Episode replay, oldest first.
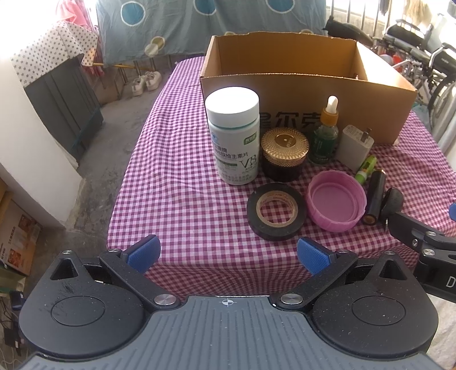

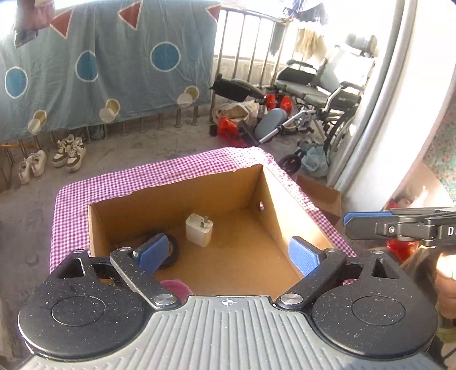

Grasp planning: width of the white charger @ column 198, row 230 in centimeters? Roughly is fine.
4 cm.
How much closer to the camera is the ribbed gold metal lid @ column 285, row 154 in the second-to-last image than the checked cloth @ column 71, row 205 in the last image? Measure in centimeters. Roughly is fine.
15 cm.
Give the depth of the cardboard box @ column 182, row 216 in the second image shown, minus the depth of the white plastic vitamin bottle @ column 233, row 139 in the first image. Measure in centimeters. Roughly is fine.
17 cm.
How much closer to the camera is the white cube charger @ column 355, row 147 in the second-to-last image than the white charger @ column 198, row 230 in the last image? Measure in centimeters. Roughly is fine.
11 cm.
